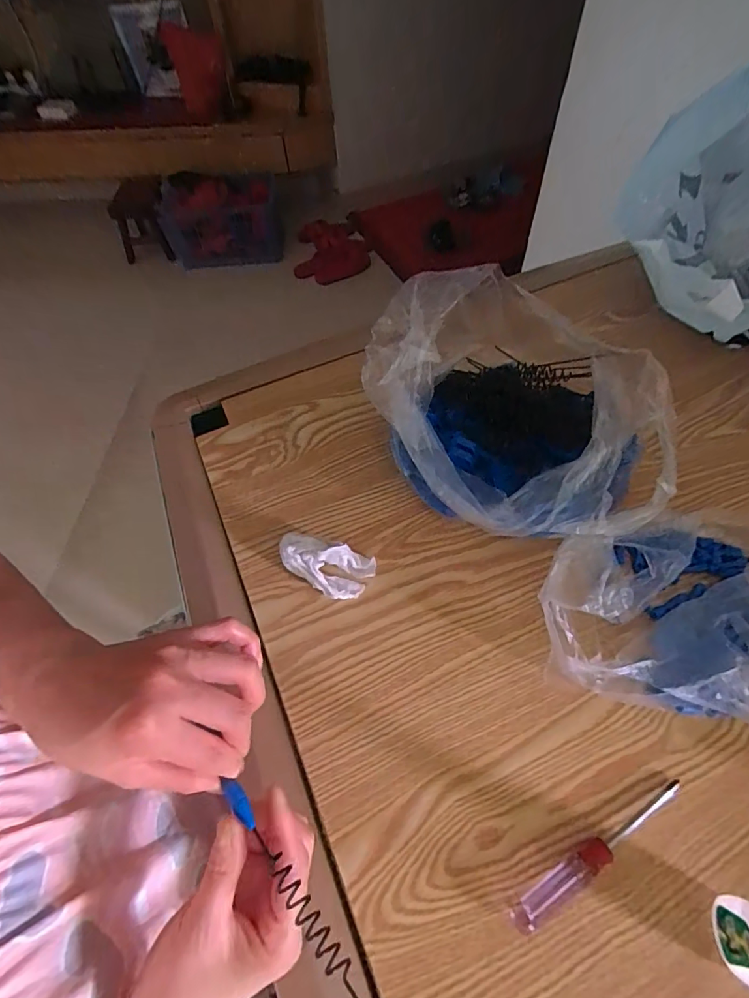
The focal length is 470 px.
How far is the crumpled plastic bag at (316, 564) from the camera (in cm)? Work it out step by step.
Opposite edges: (279, 543), (365, 586)
True size across the view ≈ 8.9 cm
Size in the image = √((365 − 279)² + (586 − 543)²) = 96 px
Distance from the camera = focal length × true size / size in the image = 470 × 8.9 / 96 = 43.6 cm
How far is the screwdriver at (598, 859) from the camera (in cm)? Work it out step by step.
Opposite edges: (514, 924), (678, 781)
True size across the view ≈ 15.0 cm
Size in the image = √((678 − 514)² + (924 − 781)²) = 218 px
Distance from the camera = focal length × true size / size in the image = 470 × 15.0 / 218 = 32.3 cm
